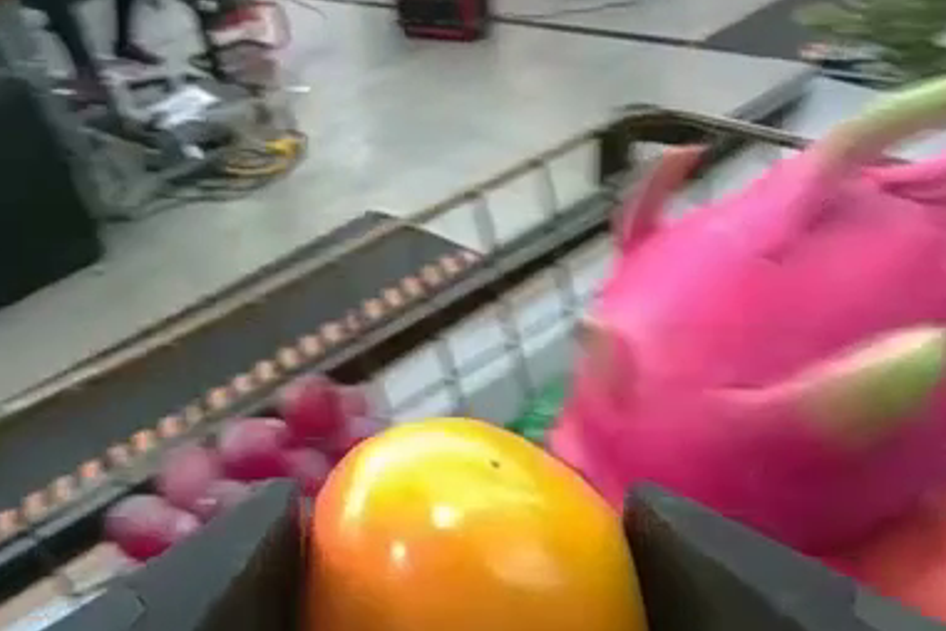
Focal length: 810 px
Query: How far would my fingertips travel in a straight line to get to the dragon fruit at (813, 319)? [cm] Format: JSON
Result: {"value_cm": 10}
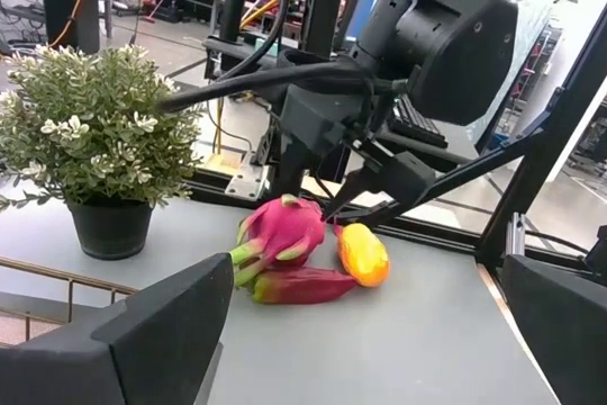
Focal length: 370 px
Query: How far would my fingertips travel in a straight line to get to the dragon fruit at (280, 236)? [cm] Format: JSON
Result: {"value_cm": 31}
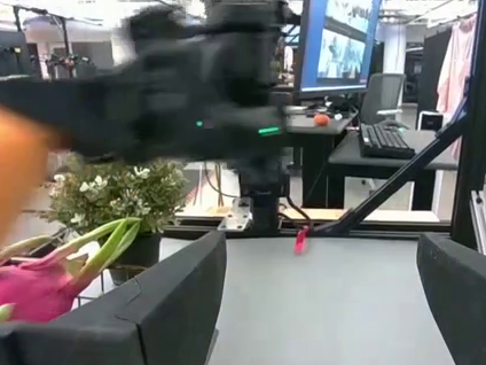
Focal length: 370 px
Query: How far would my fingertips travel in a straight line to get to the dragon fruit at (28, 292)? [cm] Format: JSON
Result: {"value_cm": 28}
